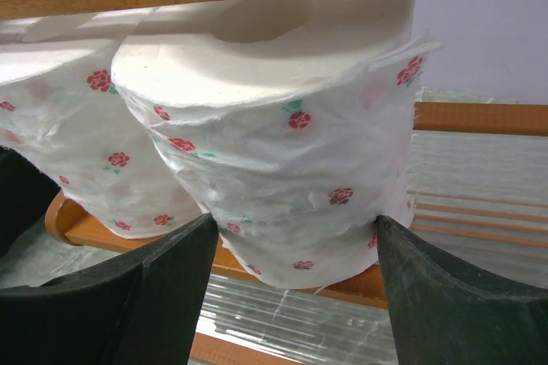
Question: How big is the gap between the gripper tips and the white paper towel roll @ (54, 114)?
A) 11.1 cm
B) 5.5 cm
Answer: A

